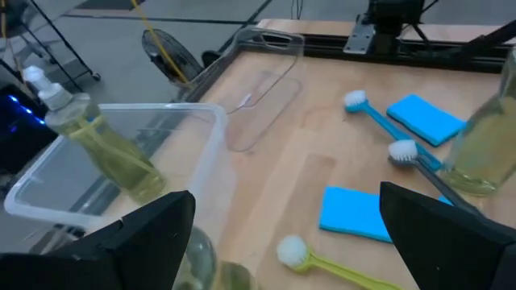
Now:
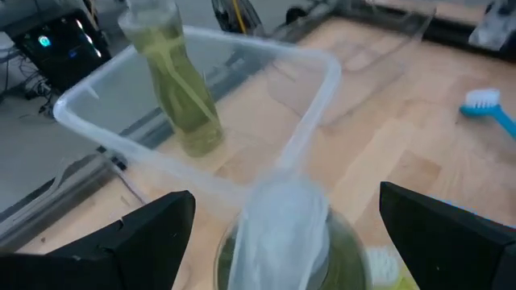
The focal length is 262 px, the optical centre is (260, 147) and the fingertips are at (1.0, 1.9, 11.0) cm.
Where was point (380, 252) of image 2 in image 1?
[295, 238]
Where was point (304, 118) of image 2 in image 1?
[202, 156]
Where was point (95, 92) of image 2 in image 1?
[39, 178]
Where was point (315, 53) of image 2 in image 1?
[207, 105]
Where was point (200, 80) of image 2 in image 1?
[131, 144]
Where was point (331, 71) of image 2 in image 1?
[219, 116]
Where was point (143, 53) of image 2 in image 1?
[72, 138]
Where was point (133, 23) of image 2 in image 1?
[55, 119]
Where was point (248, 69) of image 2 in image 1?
[168, 126]
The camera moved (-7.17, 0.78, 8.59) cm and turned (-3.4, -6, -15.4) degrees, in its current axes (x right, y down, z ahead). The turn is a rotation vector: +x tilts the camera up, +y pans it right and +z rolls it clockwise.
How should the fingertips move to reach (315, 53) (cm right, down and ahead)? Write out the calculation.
In image 1: (207, 105)
Lens distortion: small
With the camera's turn undone = (207, 105) rotated by (3.4, 6, 15.4) degrees = (249, 81)
Parallax in x = 249 − 315 = -66 px
Pixels from centre = 249 − 260 = -11 px
Depth = (focal length × move right − pixels from centre × move ahead) ÷ parallax = (262 × (-7.17) − (-11) × 8.59) ÷ (-66) = (-1878.54 − (-94.49)) ÷ (-66) = -1784.05 ÷ (-66) = 27.0 cm
Right of the camera = (x − centre x) × depth ÷ focal length = (315 − 260) × 27.0 ÷ 262 = 5.7 cm
Down from the camera = (y − centre y) × depth ÷ focal length = (53 − 147) × 27.0 ÷ 262 = -9.7 cm
Offset = (right, down, depth) − fingertips = (5.7, -9.7, 27.0) − (1.0, 1.9, 11.0) = (4.7, -11.6, 16.0) cm
Is that point where the fingertips would close? no
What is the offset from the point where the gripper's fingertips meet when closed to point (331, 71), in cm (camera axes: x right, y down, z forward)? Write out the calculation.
In image 1: (219, 116)
Lens distortion: small
With the camera's turn undone = (219, 116) rotated by (3.4, 6, 15.4) degrees = (258, 94)
Parallax in x = 258 − 331 = -73 px
Pixels from centre = 258 − 260 = -2 px
Depth = (focal length × move right − pixels from centre × move ahead) ÷ parallax = (262 × (-7.17) − (-2) × 8.59) ÷ (-73) = (-1878.54 − (-17.18)) ÷ (-73) = -1861.36 ÷ (-73) = 25.5 cm
Right of the camera = (x − centre x) × depth ÷ focal length = (331 − 260) × 25.5 ÷ 262 = 6.9 cm
Down from the camera = (y − centre y) × depth ÷ focal length = (71 − 147) × 25.5 ÷ 262 = -7.4 cm
Offset = (right, down, depth) − fingertips = (6.9, -7.4, 25.5) − (1.0, 1.9, 11.0) = (5.9, -9.3, 14.5) cm
Is that point where the fingertips would close? no
